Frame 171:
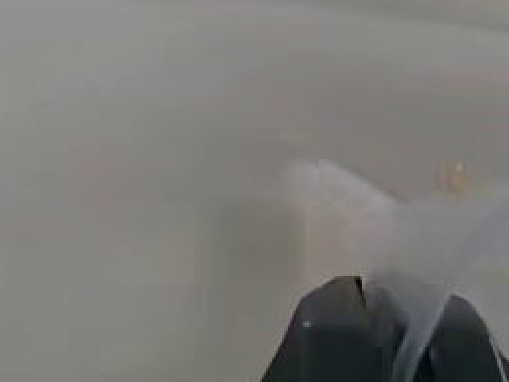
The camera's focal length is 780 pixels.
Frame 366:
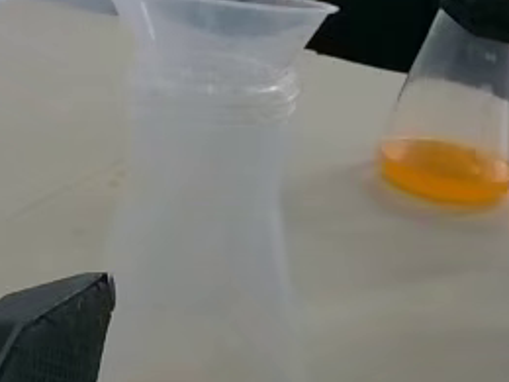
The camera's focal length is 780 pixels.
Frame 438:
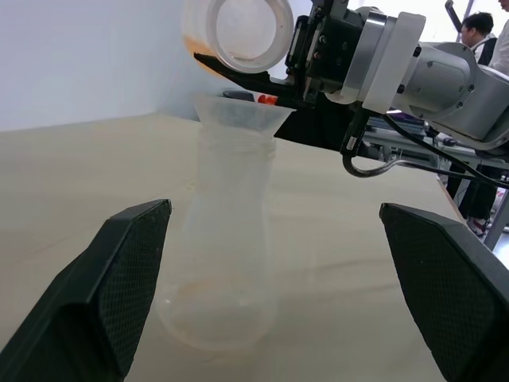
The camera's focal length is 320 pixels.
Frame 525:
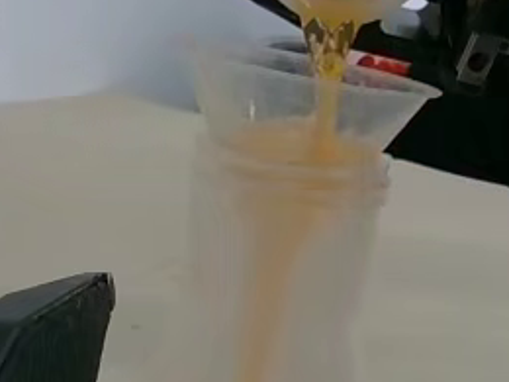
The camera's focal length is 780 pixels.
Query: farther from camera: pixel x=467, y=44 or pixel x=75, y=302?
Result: Pixel x=467, y=44
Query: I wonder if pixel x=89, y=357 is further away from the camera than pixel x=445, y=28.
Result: No
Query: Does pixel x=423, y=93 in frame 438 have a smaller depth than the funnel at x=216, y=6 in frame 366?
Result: No
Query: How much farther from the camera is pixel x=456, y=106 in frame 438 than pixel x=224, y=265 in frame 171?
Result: 111 mm
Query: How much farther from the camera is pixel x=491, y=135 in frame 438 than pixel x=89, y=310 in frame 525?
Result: 143 mm
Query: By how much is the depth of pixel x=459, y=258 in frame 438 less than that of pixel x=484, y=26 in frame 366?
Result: 346 mm
